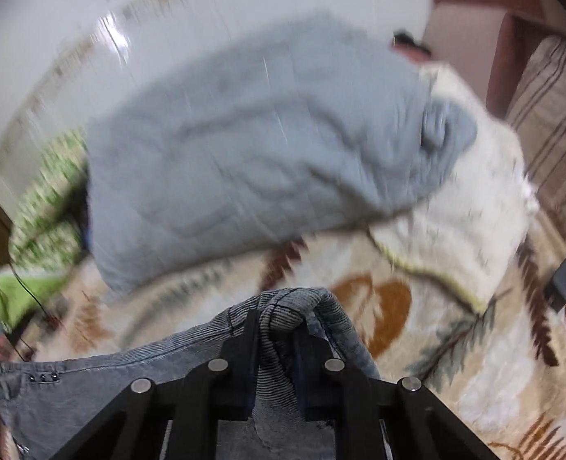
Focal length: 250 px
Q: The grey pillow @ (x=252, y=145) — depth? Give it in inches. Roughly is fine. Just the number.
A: 11
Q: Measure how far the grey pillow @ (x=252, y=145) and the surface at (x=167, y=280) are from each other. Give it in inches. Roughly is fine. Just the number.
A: 10
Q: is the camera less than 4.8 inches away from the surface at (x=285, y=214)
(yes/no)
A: No
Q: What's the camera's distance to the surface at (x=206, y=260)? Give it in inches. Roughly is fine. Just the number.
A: 14
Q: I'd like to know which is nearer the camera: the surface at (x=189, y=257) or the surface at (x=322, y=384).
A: surface at (x=322, y=384)
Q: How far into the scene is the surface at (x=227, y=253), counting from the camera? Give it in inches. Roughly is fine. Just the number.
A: 14
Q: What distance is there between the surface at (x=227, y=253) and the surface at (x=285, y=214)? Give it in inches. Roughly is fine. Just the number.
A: 4
